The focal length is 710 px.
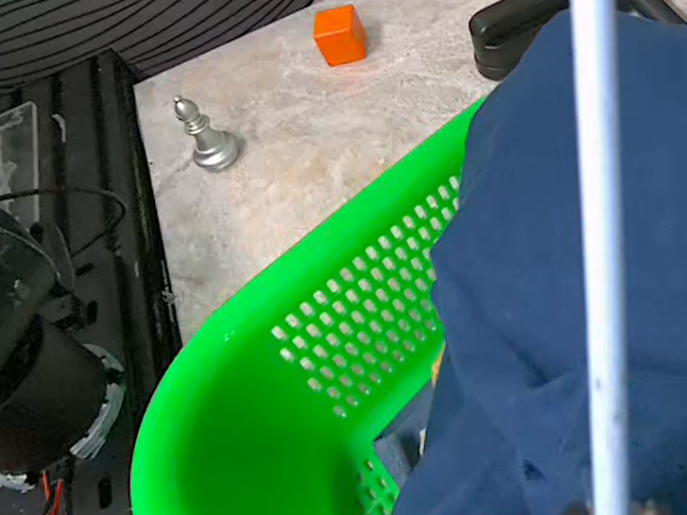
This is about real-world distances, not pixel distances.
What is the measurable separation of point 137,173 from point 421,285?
0.278 m

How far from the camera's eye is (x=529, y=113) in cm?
28.4

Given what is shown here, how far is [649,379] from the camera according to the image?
19.0 centimetres

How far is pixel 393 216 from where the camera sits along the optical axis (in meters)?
0.360

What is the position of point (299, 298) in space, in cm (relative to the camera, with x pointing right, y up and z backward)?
(-1.5, -1.6, -36.0)

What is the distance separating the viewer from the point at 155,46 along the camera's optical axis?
0.675 meters

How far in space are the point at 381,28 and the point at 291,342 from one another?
0.986 ft

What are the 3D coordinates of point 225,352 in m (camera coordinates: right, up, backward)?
(-0.044, -0.035, -0.353)

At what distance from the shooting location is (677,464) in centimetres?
16.6

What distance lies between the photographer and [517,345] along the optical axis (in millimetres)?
237

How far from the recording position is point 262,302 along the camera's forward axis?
357 millimetres

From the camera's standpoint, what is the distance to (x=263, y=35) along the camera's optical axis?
2.042 ft

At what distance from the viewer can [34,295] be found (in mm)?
390

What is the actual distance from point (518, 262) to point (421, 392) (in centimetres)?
15.3

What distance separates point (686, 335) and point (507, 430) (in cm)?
5.9

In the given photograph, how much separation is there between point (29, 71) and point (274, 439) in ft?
1.403

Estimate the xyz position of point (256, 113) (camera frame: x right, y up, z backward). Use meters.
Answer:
(-0.059, 0.102, -0.578)

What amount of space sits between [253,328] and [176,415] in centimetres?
4.2
